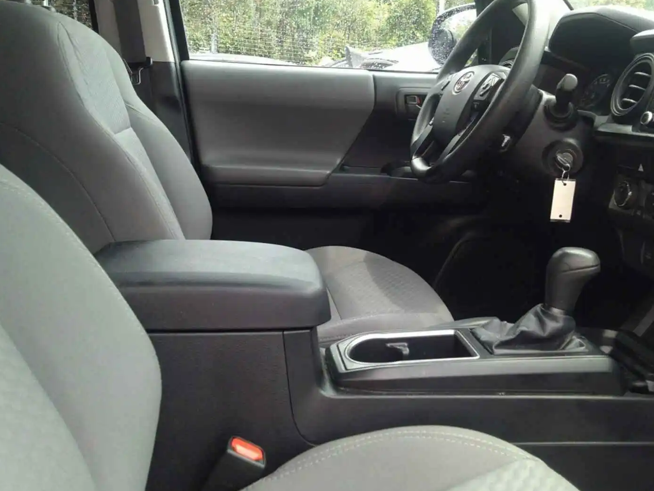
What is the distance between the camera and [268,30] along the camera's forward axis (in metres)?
2.06

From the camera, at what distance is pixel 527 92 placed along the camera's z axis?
1.25m

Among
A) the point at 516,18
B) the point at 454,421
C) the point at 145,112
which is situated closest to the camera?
the point at 454,421

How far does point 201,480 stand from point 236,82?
1352 mm

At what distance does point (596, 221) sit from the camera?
4.99 feet

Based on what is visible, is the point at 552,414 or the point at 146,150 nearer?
the point at 552,414

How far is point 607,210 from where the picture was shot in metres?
1.43

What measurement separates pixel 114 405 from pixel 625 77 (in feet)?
3.79

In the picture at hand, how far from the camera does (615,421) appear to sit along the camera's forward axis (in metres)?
1.07

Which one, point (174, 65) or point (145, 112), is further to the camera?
point (174, 65)

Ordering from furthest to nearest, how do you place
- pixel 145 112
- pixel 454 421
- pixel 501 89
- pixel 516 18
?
pixel 516 18
pixel 145 112
pixel 501 89
pixel 454 421

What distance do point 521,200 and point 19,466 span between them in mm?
1491

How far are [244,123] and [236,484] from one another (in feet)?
4.37

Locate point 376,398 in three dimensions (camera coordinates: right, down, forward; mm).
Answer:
(74, 227, 1031)

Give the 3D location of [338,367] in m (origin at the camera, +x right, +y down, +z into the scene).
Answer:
(0.02, 0.19, 1.07)

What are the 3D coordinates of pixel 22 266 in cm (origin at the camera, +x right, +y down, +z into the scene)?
(-28, 2, 64)

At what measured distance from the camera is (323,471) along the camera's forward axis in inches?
31.4

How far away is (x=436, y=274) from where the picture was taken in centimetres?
198

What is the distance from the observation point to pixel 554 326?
3.69 feet

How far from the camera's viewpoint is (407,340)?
3.86ft

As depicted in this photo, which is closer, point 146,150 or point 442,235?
point 146,150

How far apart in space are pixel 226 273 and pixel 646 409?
695 millimetres

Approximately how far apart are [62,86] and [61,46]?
8 cm
